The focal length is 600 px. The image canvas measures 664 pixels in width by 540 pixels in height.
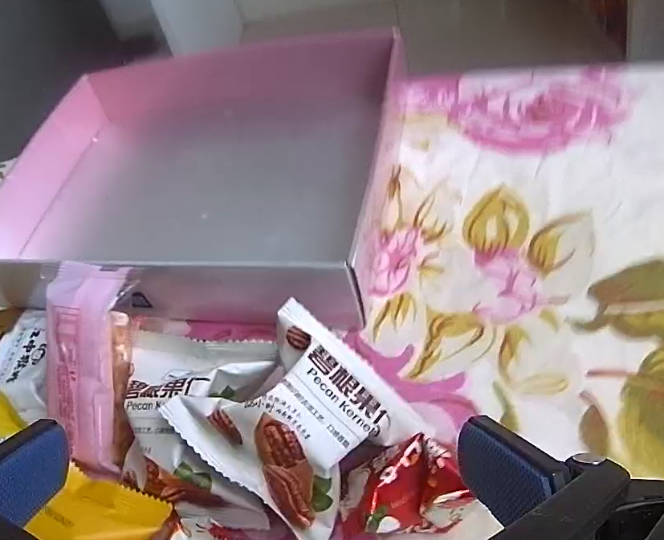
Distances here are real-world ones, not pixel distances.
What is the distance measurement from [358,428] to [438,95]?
25.2 centimetres

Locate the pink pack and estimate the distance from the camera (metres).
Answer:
[87, 359], 0.236 metres

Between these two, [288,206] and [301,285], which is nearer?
[301,285]

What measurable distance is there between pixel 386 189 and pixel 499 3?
93.3 cm

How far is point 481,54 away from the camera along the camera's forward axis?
37.55 inches

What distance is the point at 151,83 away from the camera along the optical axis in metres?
0.415

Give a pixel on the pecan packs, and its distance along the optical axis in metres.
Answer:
(304, 431), 0.190 metres

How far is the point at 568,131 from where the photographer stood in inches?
13.12

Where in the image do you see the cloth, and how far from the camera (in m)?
(625, 222), 0.282 m

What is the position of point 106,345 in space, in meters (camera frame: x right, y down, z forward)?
(-0.094, 0.032, 0.238)

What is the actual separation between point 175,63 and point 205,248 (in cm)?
15.9

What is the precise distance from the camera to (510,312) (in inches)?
10.40

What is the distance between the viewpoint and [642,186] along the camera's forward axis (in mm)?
295

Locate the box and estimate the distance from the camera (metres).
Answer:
(200,174), 0.370 metres

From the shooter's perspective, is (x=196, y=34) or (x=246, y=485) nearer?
(x=246, y=485)

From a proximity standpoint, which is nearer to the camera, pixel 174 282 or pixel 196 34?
pixel 174 282

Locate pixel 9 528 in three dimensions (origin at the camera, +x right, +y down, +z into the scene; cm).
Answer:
(-4.1, 3.4, 6.5)

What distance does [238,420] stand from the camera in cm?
19.5

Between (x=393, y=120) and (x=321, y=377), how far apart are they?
0.175 metres

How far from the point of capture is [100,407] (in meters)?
0.237

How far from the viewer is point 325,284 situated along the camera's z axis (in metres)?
0.249
